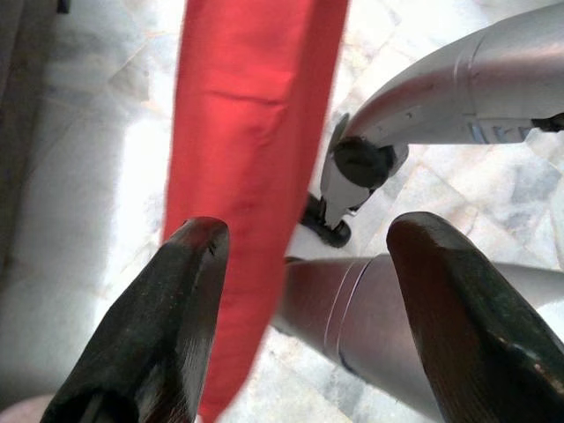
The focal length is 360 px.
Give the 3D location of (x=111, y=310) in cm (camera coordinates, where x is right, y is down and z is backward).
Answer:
(-3.0, 1.8, -6.2)

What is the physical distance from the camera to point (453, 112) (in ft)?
1.030

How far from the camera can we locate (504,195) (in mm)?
908

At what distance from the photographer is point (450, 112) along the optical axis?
31.6 centimetres

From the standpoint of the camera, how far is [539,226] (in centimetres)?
90.6

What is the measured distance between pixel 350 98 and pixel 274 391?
0.689 m

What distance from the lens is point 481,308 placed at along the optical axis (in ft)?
0.204

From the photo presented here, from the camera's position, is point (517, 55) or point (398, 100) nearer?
point (517, 55)

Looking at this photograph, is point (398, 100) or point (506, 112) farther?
point (398, 100)

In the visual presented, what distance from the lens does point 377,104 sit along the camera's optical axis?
39.2cm

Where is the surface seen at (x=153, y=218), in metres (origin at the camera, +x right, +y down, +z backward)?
(-0.274, 0.019, -0.741)

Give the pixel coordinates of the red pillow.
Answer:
(247,133)

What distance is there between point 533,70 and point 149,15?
880 mm

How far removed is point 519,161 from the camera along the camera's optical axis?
37.07 inches

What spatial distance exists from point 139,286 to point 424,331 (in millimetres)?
61

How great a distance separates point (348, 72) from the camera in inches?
35.51

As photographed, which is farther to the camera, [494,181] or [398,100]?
[494,181]

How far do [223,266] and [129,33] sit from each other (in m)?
0.935
